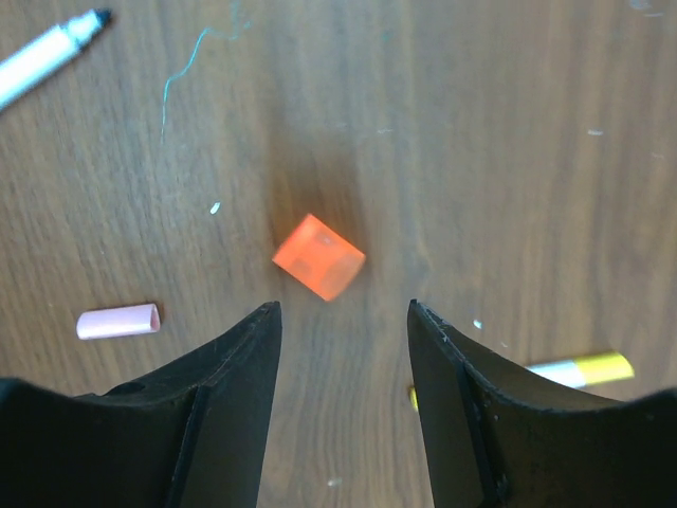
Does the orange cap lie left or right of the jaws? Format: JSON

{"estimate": "left"}

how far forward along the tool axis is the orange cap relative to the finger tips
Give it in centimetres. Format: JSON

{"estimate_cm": 3.0}

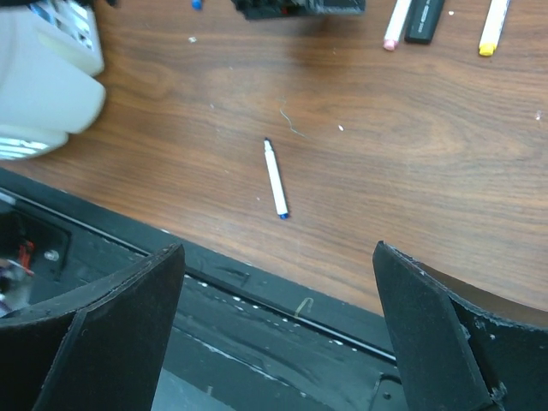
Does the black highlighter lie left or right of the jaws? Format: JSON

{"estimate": "right"}

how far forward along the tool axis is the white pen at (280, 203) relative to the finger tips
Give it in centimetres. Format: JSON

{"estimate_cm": 14.3}

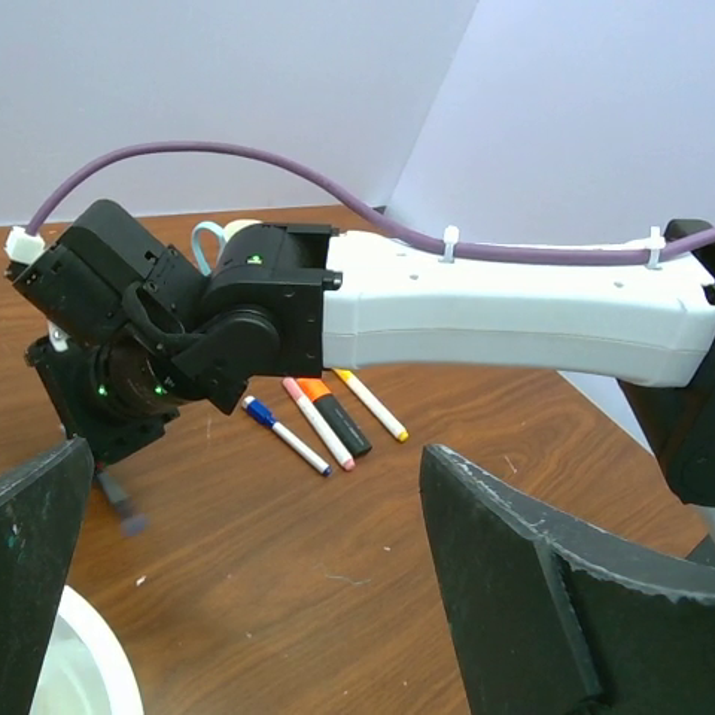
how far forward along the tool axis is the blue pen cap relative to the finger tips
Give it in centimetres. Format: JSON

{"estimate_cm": 26.6}

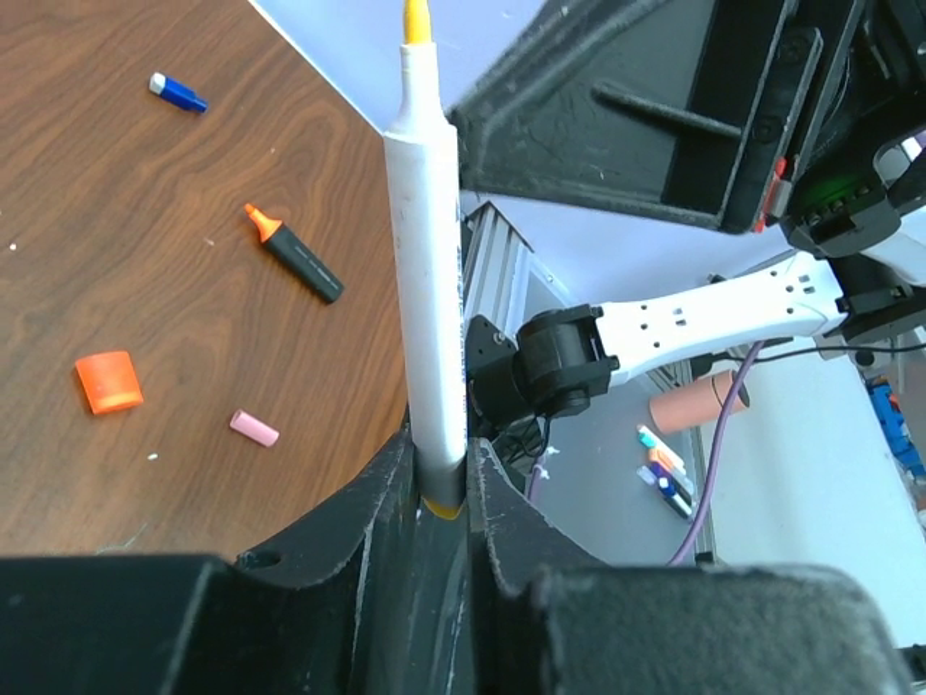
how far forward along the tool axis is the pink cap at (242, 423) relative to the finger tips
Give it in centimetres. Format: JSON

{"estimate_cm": 13.1}

